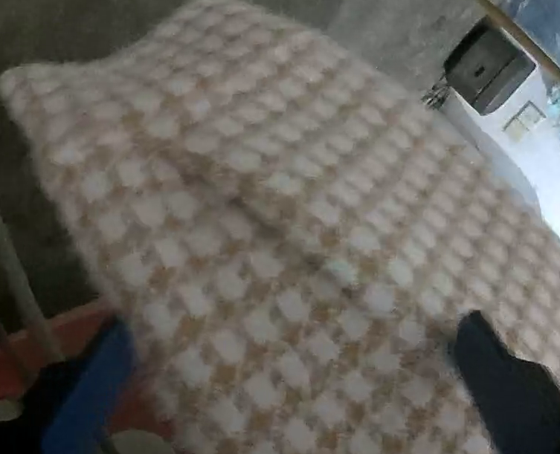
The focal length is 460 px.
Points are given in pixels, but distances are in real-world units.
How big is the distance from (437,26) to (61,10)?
92.6 cm

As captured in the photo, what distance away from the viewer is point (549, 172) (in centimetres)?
156.4

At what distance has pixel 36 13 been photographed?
304mm

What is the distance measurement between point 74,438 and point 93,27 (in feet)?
1.26

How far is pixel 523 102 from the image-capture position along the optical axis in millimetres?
1516

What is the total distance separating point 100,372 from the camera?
0.300 ft

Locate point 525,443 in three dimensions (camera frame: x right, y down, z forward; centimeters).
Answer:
(4.5, 4.1, 7.0)

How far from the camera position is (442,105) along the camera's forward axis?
68.72 inches

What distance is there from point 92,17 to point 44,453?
1.266 ft

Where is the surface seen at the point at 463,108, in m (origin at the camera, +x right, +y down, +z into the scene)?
(0.736, -0.468, 1.690)

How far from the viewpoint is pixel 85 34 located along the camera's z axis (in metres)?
0.36

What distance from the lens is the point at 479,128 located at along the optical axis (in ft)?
5.54

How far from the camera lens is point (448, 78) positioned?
1.32m

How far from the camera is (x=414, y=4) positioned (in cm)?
78.8

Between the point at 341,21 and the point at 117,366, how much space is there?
0.68m

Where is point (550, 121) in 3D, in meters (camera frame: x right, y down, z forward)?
(1.023, -0.387, 1.483)
